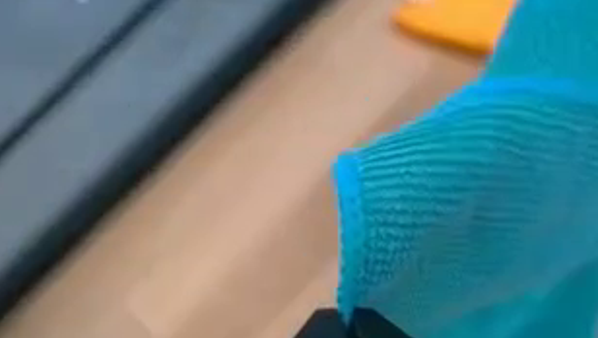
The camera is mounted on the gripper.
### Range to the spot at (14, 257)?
~404 mm

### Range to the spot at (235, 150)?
~428 mm

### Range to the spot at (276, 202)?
~396 mm

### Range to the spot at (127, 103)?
~1761 mm

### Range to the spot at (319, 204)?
~387 mm

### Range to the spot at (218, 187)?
~414 mm

